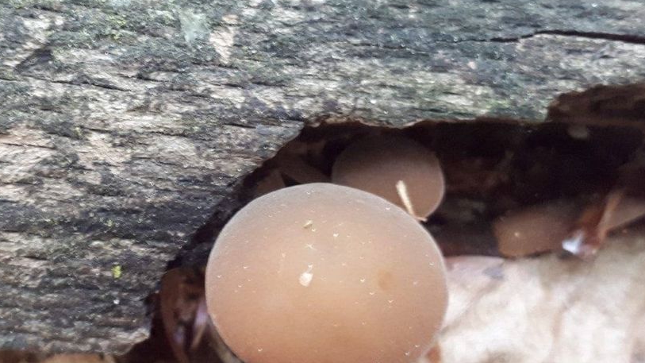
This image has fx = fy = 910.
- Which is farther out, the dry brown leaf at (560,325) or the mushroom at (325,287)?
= dry brown leaf
